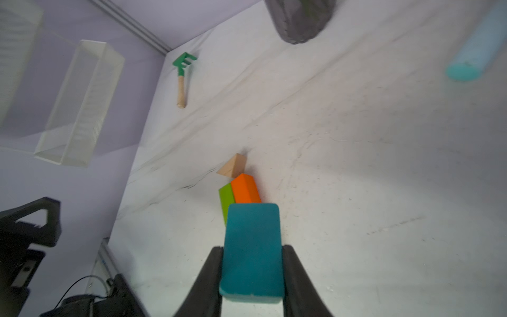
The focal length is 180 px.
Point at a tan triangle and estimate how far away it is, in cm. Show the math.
Position in the image: (233, 168)
Edge pixels: (226, 176), (245, 157)
Span in pixels = sqrt((245 - 226)**2 + (176 - 157)**2) = 27 px
Real span ~ 4.7 cm
Depth = focal length * real span / span in pixels = 180 * 4.7 / 27 = 31.3 cm
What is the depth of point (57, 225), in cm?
21.5
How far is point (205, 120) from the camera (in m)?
0.440
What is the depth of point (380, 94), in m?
0.224
